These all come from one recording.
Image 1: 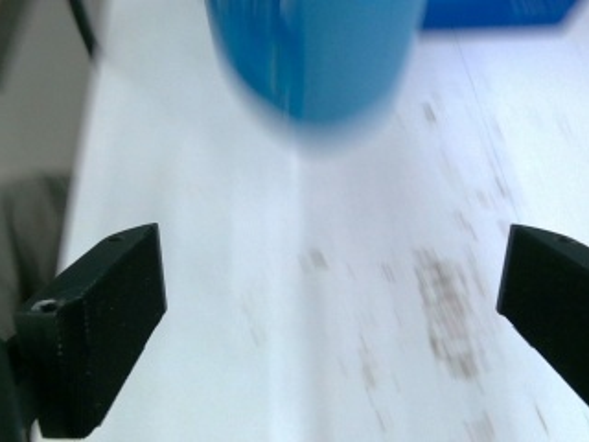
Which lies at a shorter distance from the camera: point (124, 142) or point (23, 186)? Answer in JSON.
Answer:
{"value": "point (124, 142)"}
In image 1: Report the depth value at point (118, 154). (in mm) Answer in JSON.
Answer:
{"value_mm": 290}
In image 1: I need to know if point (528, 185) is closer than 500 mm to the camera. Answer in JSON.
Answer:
{"value": true}
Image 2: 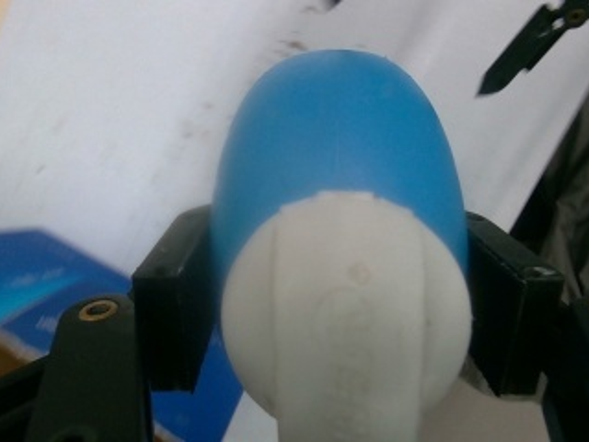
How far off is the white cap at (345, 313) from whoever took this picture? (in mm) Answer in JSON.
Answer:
{"value_mm": 57}
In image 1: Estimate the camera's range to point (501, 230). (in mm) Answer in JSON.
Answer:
{"value_mm": 265}
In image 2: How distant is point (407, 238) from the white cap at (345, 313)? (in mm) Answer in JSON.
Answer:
{"value_mm": 16}
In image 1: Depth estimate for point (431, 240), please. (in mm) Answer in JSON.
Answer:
{"value_mm": 262}
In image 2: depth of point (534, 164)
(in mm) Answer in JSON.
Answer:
{"value_mm": 348}
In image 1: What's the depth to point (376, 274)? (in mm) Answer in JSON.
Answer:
{"value_mm": 252}
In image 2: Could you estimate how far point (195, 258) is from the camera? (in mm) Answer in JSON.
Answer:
{"value_mm": 81}
